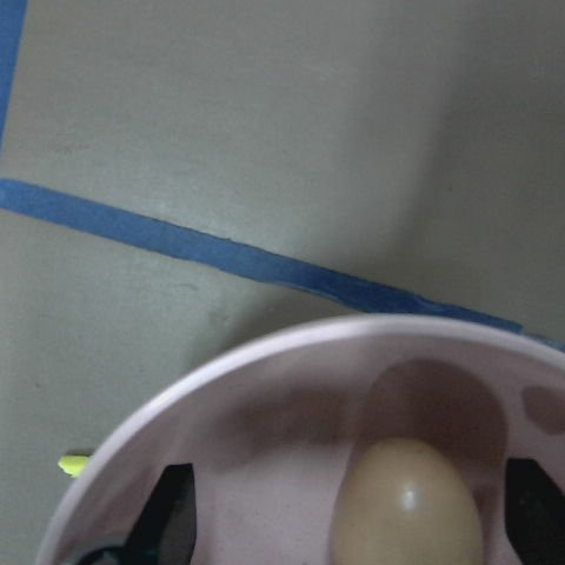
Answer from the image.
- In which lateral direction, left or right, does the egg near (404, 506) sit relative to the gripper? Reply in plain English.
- For the egg near (404, 506), it's right.
